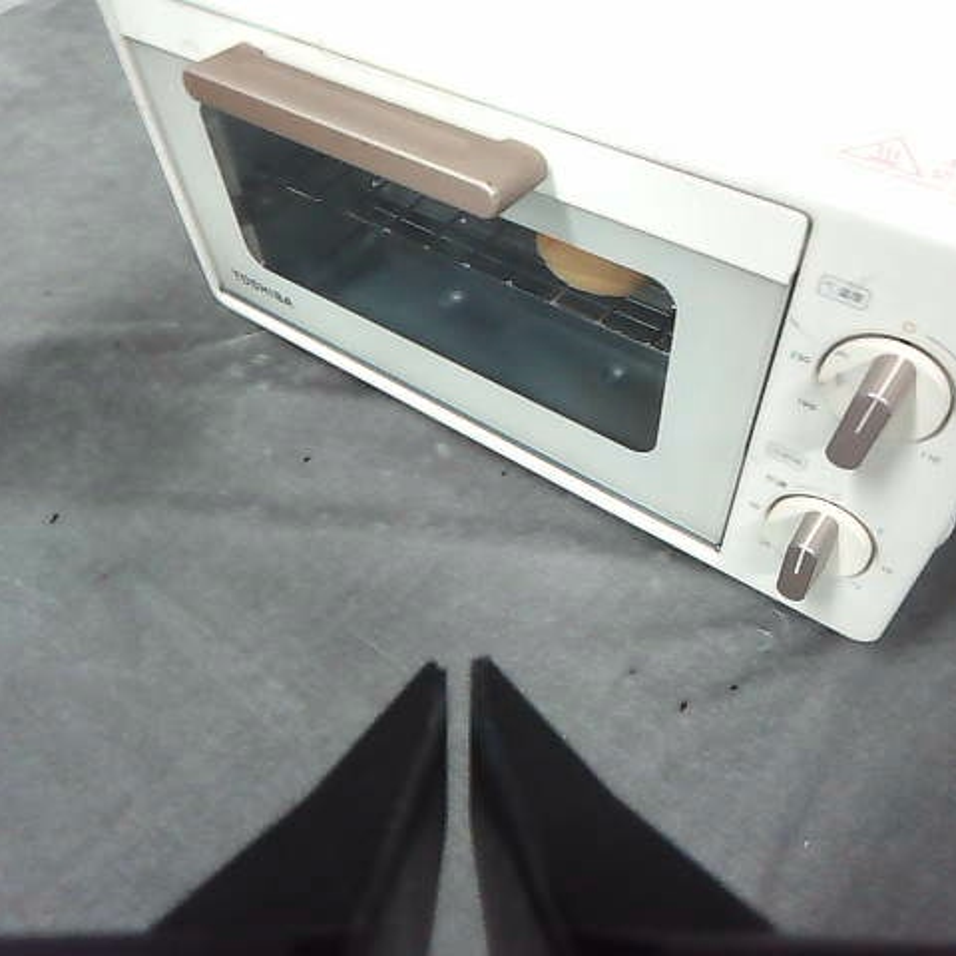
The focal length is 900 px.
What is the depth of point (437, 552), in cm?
41.2
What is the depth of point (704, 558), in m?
0.370
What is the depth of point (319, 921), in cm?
6.7
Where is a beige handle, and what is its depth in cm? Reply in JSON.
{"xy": [475, 174], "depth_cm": 26.4}
